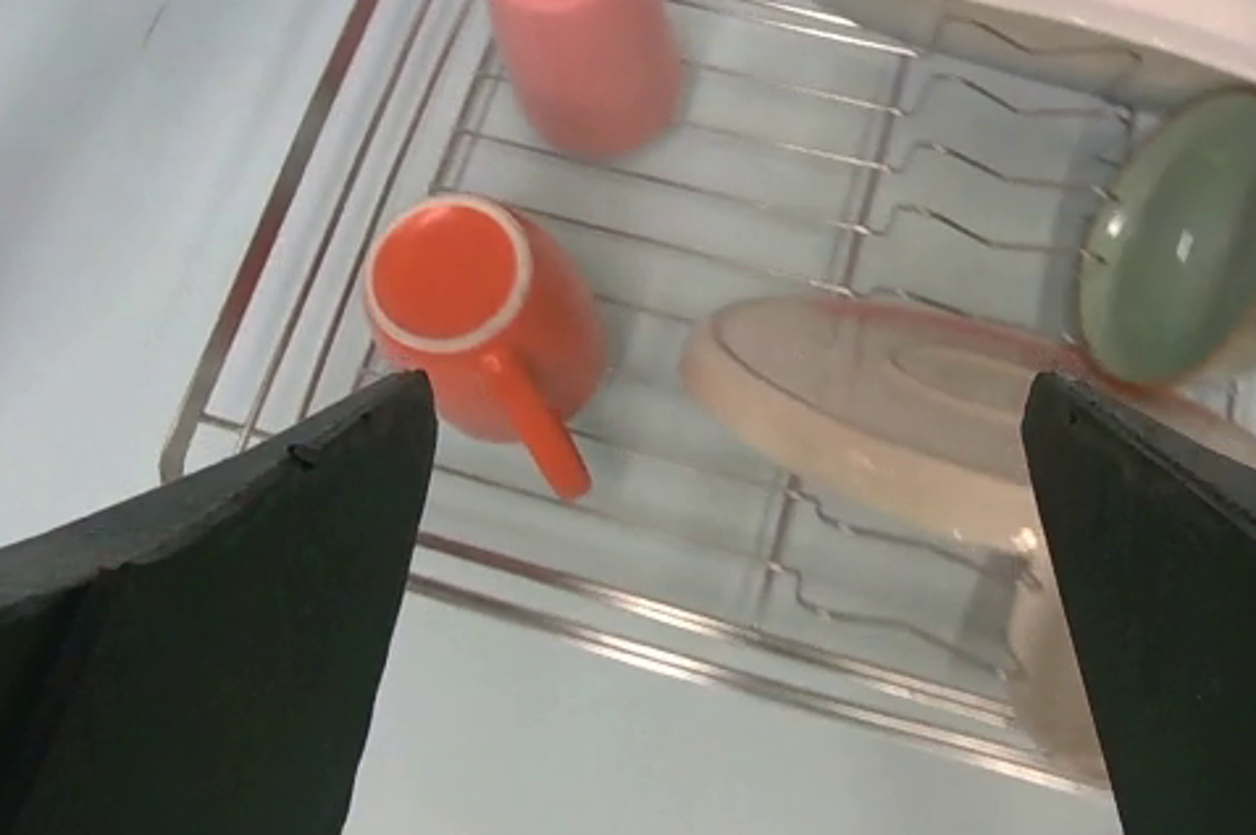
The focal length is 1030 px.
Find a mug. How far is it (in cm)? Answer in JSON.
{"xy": [479, 303], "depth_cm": 34.4}
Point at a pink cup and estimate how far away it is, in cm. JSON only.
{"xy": [592, 53], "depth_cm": 39.6}
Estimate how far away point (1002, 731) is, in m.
0.418
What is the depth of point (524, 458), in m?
0.454
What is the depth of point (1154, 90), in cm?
42.2
